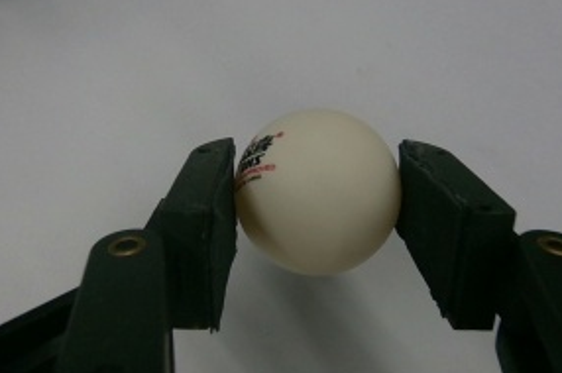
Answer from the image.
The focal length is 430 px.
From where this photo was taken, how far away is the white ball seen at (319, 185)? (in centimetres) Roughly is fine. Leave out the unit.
7

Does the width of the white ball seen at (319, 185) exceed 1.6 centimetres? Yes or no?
Yes.

